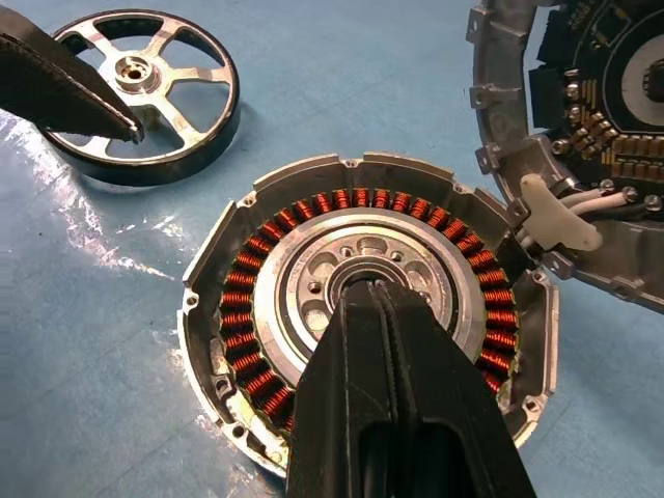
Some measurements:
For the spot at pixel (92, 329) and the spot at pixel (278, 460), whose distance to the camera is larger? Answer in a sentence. Between the spot at pixel (92, 329) and the spot at pixel (278, 460), the one lying at greater depth is the spot at pixel (92, 329).
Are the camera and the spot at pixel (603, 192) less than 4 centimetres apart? No.
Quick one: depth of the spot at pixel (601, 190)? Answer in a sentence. From the lens, the spot at pixel (601, 190) is about 9.4 centimetres away.
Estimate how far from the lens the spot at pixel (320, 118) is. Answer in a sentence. Seen from the camera, the spot at pixel (320, 118) lies at a depth of 19.9 centimetres.
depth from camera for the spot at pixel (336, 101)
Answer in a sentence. In this image, the depth of the spot at pixel (336, 101) is roughly 20.6 centimetres.
